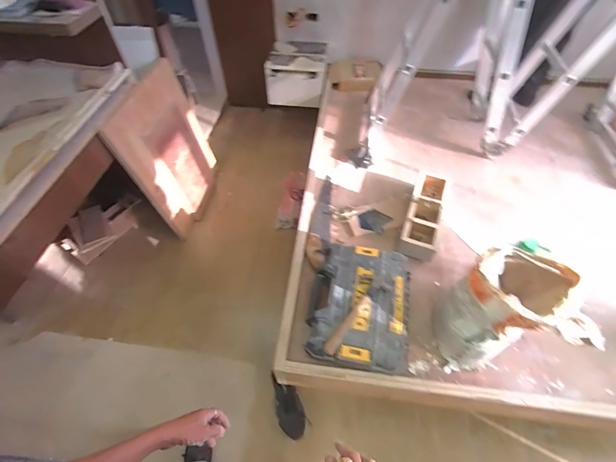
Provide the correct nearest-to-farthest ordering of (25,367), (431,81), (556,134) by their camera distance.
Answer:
(25,367) → (556,134) → (431,81)

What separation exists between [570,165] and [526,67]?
1.748ft

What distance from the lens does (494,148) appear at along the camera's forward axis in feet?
5.323

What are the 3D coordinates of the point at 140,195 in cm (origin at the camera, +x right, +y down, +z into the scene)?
(-99.6, -21.2, 189.8)

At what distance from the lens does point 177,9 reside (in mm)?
2304

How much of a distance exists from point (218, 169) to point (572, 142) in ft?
6.754

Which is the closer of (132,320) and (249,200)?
(132,320)

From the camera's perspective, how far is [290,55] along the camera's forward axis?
2.020 m

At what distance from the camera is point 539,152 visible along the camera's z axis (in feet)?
5.432

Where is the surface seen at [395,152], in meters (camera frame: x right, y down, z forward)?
(0.486, -0.434, 1.770)

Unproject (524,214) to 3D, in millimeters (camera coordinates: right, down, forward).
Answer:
(1015, -79, 1498)

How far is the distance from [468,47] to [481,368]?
6.142 feet

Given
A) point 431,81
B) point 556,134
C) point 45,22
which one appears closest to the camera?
point 45,22

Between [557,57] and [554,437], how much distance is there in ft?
5.302

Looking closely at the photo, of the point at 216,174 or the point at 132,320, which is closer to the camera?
the point at 132,320

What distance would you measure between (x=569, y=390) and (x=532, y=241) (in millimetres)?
480

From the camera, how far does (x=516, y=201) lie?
5.038 feet

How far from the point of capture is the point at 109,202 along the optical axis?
1.817 meters

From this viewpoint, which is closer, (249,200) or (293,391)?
(293,391)

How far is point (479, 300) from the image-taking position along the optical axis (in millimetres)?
831

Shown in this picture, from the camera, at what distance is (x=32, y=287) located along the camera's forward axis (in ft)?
5.417

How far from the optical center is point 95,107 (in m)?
1.252

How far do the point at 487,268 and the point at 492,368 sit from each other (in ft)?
1.435
